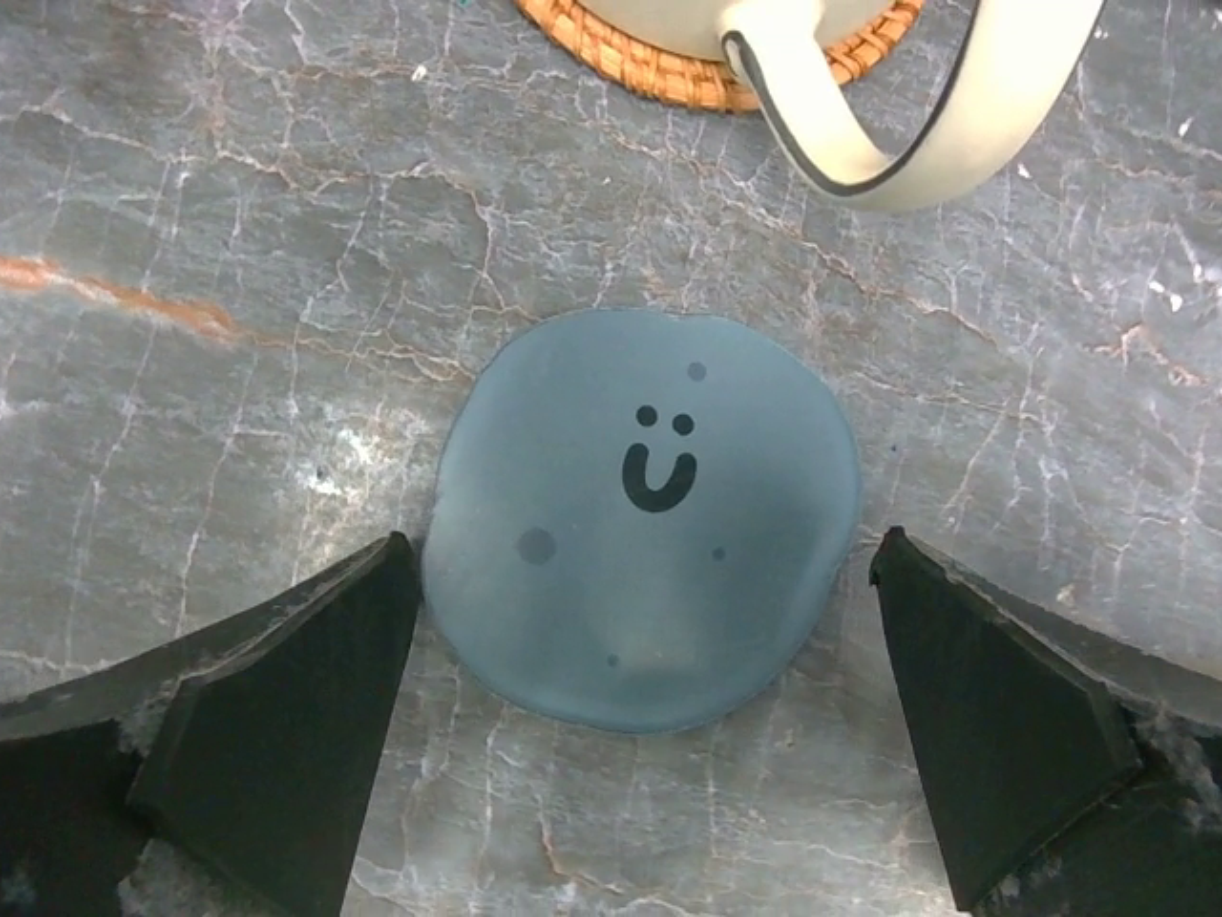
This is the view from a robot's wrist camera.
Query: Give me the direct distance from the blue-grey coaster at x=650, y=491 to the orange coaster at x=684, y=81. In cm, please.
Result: 8.5
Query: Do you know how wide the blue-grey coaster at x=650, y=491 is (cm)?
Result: 8.3
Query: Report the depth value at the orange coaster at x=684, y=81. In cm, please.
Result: 16.9
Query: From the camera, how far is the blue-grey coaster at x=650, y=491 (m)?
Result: 0.165
